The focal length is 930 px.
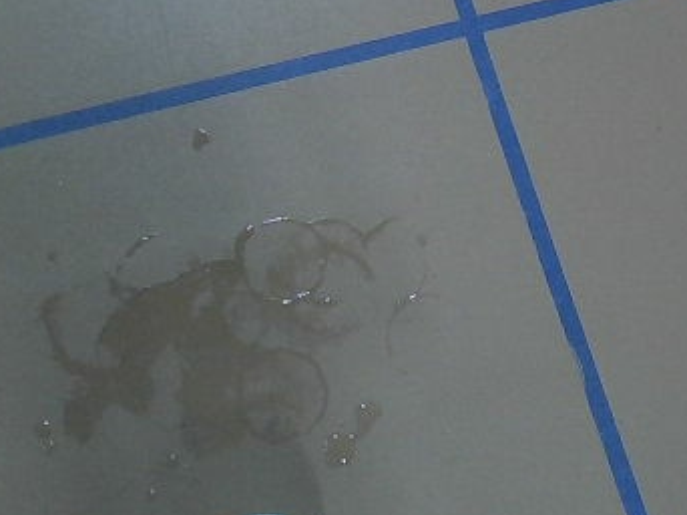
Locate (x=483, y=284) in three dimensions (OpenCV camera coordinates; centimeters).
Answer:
(7.2, 1.4, 47.2)

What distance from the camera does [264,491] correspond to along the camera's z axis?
1.477ft

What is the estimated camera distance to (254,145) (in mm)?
484

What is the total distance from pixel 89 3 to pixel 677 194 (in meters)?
0.327

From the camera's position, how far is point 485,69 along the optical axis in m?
0.495

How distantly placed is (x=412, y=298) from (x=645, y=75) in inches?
7.15

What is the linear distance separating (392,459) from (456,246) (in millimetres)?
112

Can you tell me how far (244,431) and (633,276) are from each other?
213 mm

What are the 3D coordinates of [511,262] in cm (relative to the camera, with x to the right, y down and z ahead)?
(8.7, 0.3, 47.5)

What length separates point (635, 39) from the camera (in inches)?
19.71

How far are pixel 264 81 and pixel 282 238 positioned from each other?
0.278ft

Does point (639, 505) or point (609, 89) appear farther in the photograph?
point (609, 89)

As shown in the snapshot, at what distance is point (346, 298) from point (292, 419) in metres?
0.064

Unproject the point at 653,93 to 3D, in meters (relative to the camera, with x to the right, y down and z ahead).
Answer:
(0.171, -0.091, 0.495)

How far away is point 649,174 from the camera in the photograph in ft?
1.593

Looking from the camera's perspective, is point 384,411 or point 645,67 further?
point 645,67

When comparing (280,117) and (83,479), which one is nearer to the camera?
(83,479)

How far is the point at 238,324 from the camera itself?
46.6 cm

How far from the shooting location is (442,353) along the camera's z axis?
465 mm

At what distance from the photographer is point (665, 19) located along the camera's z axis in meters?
0.504

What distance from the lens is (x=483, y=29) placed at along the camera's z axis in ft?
1.639
